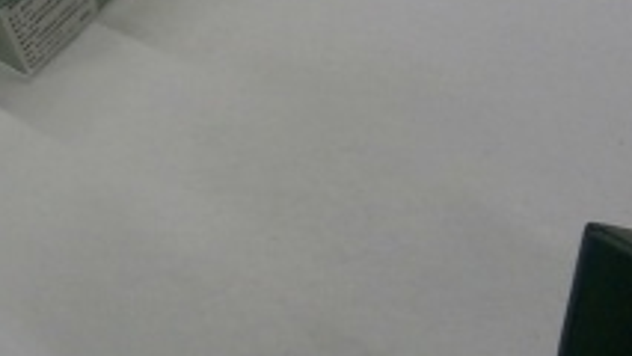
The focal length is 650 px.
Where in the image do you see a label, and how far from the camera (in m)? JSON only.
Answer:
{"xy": [51, 4], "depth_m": 0.193}

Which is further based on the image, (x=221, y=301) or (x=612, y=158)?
(x=612, y=158)

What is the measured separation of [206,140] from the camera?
193mm

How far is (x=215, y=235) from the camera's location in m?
0.177

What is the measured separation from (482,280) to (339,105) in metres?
0.066

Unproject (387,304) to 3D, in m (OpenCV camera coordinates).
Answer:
(0.017, 0.032, 0.169)

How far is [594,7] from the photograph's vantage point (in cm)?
22.5

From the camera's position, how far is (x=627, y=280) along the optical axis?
0.088 metres

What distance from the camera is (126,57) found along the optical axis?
0.687 ft

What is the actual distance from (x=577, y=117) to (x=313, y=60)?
7.7 centimetres

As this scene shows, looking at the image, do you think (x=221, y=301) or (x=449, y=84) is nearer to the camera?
(x=221, y=301)

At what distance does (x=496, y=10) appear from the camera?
224 mm

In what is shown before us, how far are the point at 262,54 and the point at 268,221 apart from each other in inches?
2.40

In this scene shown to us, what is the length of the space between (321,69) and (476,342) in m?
0.094

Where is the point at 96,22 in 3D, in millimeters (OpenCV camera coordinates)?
(-76, -55, 217)

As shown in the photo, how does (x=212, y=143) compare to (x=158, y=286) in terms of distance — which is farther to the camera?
(x=212, y=143)

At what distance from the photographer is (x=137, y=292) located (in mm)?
167

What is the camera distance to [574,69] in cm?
21.1
